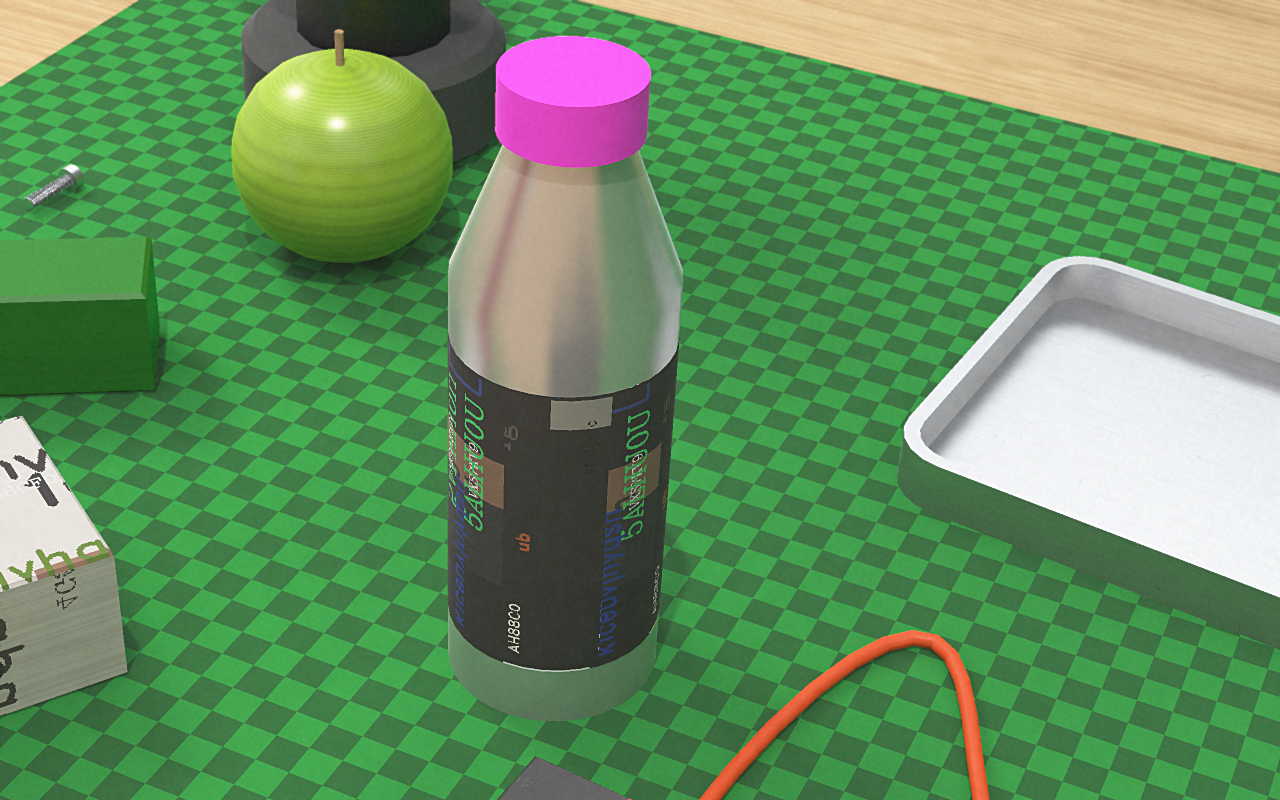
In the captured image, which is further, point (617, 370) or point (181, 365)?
point (181, 365)

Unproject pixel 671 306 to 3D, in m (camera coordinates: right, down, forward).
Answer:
(0.006, -0.019, 0.438)

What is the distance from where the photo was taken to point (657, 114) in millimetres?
725

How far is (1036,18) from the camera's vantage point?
237.9cm

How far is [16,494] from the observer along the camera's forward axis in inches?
19.11

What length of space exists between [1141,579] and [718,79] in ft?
0.931

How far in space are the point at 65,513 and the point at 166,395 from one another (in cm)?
10.3

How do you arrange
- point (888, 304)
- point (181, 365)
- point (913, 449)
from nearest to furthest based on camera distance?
point (913, 449) → point (181, 365) → point (888, 304)

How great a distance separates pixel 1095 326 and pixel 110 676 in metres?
0.298

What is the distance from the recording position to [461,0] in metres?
0.708

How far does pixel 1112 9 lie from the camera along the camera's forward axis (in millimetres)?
2409

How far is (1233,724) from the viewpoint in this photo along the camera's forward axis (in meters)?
0.497

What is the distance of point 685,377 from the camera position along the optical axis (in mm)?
599

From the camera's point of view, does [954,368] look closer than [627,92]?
No

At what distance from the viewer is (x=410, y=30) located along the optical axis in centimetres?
66.9

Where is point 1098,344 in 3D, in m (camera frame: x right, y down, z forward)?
(0.131, -0.016, 0.618)

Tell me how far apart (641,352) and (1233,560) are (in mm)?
188

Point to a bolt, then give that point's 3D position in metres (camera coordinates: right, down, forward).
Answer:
(64,181), at (-0.175, -0.066, 0.659)
